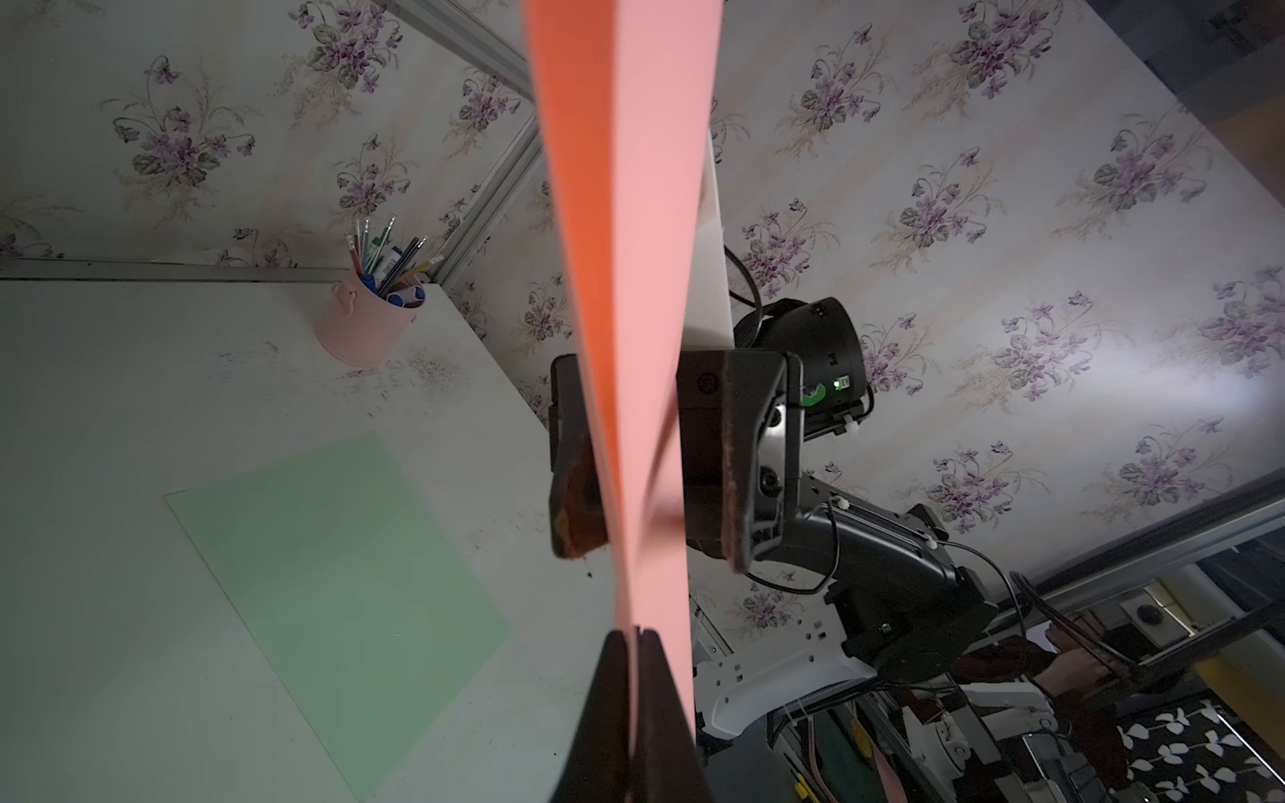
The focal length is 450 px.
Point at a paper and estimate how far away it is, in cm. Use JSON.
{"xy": [359, 597], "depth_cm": 45.6}
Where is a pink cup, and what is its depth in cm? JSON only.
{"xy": [363, 324], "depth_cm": 57.8}
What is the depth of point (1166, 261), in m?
0.56
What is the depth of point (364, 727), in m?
0.40
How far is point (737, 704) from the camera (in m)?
0.52
